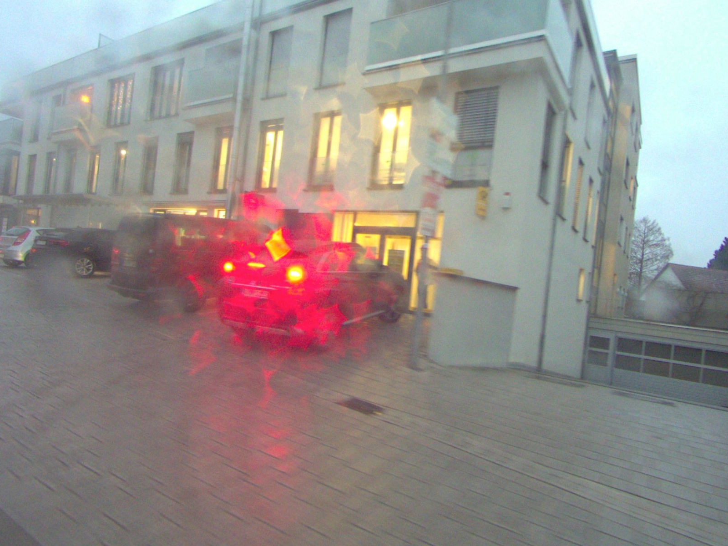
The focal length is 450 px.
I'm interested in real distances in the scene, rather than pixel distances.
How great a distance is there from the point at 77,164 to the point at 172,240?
1917 centimetres

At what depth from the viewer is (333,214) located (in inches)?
558

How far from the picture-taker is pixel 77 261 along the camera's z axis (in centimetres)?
1403

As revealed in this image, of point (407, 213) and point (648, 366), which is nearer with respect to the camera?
point (407, 213)

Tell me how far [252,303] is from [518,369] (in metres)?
6.79

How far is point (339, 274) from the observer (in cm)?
718

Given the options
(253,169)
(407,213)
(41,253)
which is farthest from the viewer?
(253,169)

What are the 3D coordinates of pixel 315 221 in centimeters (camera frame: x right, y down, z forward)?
(-151, -156, 1434)

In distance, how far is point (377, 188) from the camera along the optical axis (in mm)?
13182

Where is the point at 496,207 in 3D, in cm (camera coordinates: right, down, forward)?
(327, -157, 1104)

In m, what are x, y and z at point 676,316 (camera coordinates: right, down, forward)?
(16.40, 2.22, 23.02)

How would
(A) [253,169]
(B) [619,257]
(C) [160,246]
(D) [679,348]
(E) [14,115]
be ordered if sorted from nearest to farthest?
(C) [160,246] < (A) [253,169] < (D) [679,348] < (B) [619,257] < (E) [14,115]

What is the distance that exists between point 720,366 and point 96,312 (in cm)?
2671

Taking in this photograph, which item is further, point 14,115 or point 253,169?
point 14,115

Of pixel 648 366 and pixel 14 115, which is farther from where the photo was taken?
pixel 14 115

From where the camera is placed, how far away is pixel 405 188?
12.6m

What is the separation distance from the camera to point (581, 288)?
1856 cm

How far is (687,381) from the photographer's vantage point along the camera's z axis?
1836 centimetres

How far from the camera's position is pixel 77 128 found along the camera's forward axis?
2304 centimetres

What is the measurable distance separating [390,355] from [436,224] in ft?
6.97

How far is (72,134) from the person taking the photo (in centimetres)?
2316

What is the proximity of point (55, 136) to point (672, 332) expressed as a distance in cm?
3124

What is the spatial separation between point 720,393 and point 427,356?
683 inches
